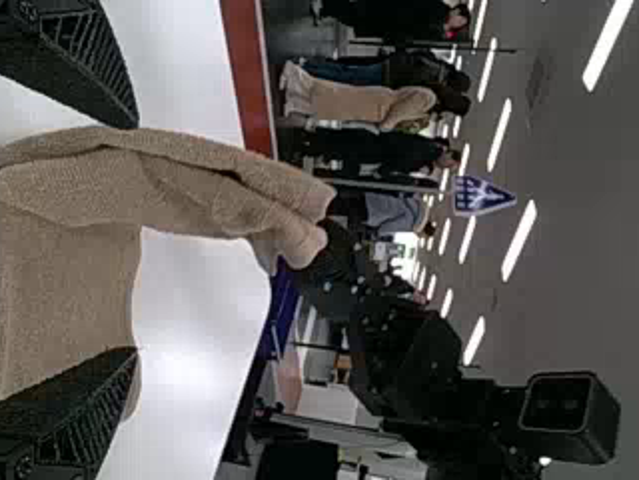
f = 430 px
What depth does the camera see the point at (x=636, y=47) at?
Answer:
Approximately 10.7 ft
Where along the depth axis is the point at (x=490, y=151), counting from the camera?
Answer:
Approximately 22.4 ft
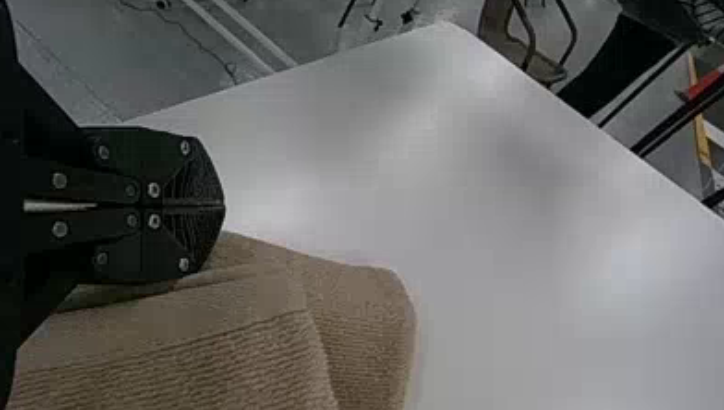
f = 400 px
What depth does the camera see the point at (x=305, y=111) at?
Answer:
Approximately 1.1 ft
Where along the depth axis is the point at (x=494, y=301), counting from the camera?
Answer:
Approximately 1.0 ft
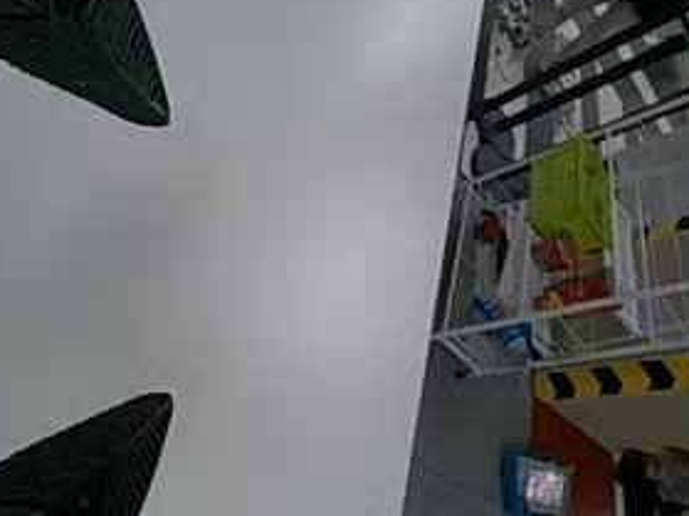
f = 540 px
What depth does the camera see the point at (x=428, y=208) at?
Answer:
Approximately 1.7 ft
Where along the depth axis is the point at (x=146, y=267), counting from the camera?
Answer:
Approximately 1.0 ft
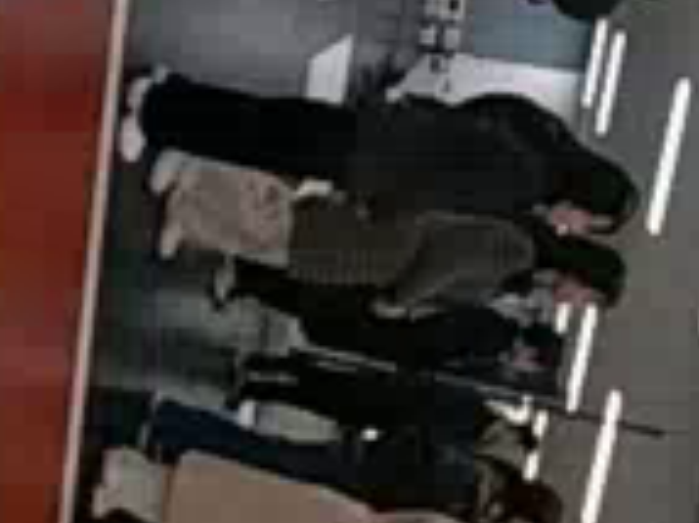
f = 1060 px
What depth does the camera see the point at (x=188, y=207) at?
Answer:
Approximately 12.5 ft
Where along the depth axis is the point at (x=119, y=281), counting from the camera?
Answer:
Approximately 11.9 ft
